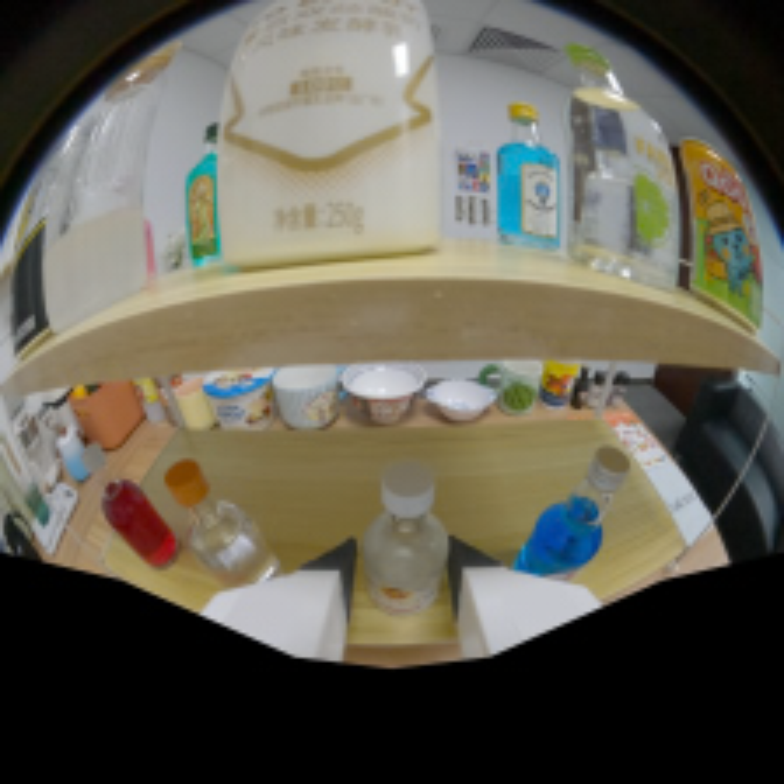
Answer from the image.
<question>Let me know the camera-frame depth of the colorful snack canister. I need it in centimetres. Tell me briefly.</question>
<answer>Somewhere near 53.3cm.</answer>
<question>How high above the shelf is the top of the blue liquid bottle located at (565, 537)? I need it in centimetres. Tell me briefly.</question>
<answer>It reaches 9.9cm.</answer>
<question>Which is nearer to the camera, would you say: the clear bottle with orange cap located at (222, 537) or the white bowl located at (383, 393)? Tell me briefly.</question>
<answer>That's the clear bottle with orange cap.</answer>
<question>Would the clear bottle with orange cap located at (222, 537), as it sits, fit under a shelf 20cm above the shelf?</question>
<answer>Yes</answer>
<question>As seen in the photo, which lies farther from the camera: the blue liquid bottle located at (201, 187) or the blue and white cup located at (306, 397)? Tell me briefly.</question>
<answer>The more distant is the blue and white cup.</answer>
